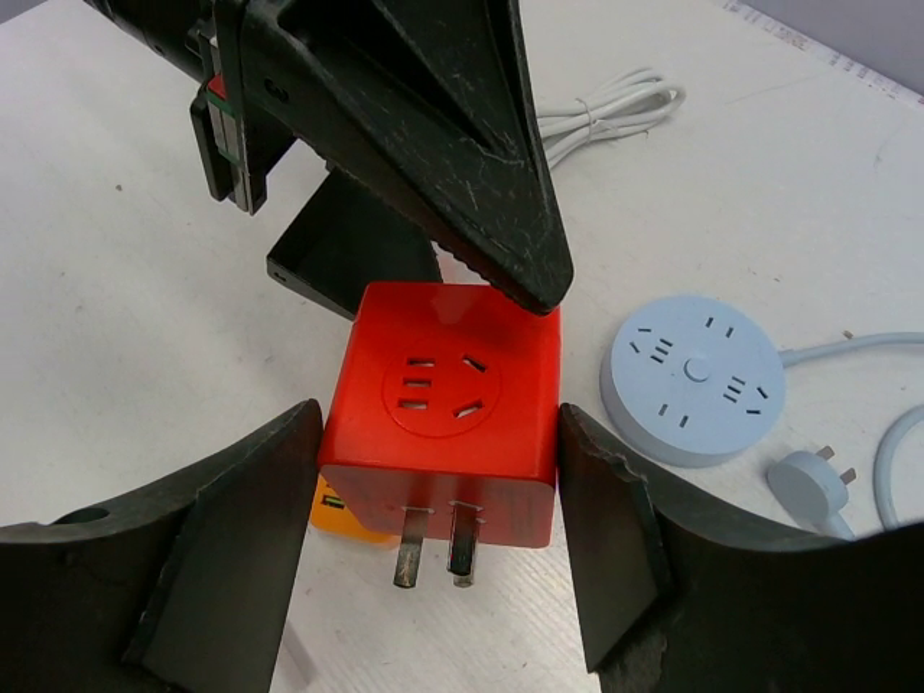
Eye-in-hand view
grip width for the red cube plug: 2 inches
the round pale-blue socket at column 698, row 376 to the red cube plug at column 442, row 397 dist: 9 inches
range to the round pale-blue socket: 13 inches
